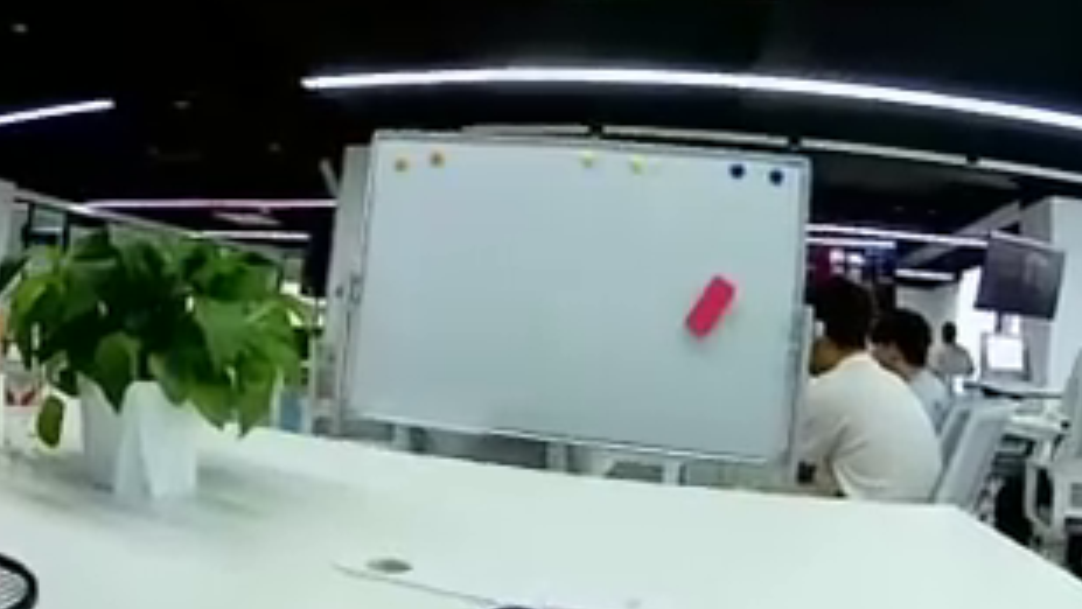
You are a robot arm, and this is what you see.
Does a rightward nudge carry the potted plant toward the centre or away from the centre of the image?
toward the centre
To tow the potted plant toward the nearer side edge of the picture, do you pull it right?
no
